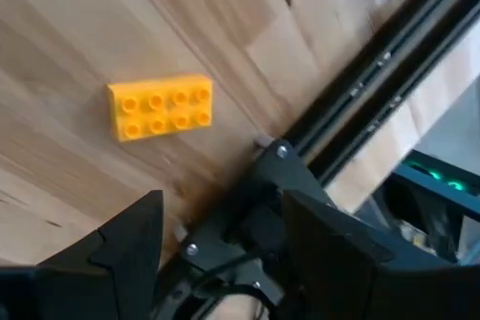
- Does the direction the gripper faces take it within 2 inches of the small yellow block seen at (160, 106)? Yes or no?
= Yes
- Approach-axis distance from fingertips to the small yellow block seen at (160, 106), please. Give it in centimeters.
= 8.9
